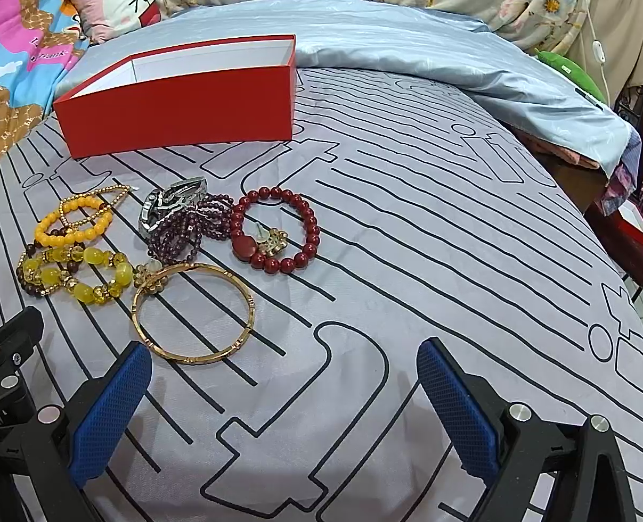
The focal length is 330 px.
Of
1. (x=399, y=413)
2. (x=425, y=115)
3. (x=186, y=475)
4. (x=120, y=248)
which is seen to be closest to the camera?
(x=186, y=475)

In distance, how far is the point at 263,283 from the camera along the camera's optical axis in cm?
16.5

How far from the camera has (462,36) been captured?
76.2cm

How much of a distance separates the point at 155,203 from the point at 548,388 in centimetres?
24.7

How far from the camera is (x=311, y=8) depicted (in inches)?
32.50

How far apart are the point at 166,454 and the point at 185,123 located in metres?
0.24

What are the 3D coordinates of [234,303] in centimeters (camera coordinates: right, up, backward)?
(-4.2, -2.1, -15.6)

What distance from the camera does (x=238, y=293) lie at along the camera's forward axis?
0.16 metres

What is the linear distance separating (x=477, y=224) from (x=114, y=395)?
21.5 cm

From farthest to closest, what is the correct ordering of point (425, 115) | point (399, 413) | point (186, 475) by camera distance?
1. point (425, 115)
2. point (399, 413)
3. point (186, 475)

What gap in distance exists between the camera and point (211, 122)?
0.24m

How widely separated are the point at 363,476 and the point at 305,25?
0.73 m

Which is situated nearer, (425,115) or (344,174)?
(344,174)

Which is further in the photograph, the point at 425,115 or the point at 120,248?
the point at 425,115

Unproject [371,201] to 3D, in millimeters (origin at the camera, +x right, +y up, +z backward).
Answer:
(33, 38, -211)

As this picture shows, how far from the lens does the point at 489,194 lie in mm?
224

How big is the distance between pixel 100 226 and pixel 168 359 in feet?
0.36

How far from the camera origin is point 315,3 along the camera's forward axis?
846mm

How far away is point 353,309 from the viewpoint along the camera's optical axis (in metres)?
0.16

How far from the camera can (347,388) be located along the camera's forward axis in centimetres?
12.9

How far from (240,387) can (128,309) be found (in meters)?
0.07

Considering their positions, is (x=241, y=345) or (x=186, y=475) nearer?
(x=186, y=475)

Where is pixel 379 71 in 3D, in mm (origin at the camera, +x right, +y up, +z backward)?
(92, 278, -427)
